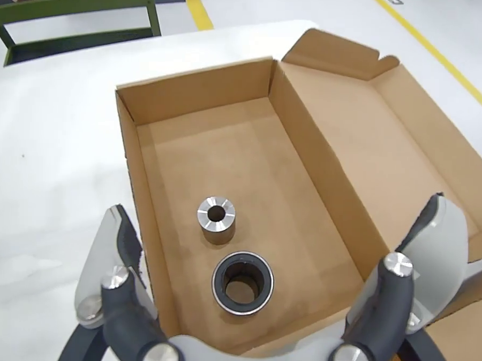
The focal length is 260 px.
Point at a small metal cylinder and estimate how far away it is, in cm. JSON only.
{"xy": [215, 211], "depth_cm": 26.4}
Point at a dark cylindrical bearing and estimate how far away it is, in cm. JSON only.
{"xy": [246, 270], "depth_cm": 24.0}
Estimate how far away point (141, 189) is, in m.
0.276
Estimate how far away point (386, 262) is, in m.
0.082
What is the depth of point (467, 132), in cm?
125.0
